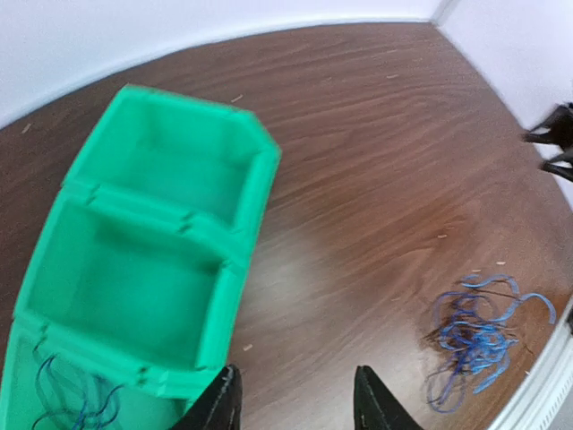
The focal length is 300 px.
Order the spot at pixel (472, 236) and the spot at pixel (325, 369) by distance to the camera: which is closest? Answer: spot at pixel (325, 369)
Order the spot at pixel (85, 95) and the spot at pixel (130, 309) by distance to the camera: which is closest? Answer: spot at pixel (130, 309)
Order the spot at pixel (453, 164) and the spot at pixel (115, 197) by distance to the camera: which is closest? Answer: spot at pixel (115, 197)
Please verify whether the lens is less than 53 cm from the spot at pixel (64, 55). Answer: Yes.
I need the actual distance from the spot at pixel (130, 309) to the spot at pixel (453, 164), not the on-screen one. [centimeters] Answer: 47.4
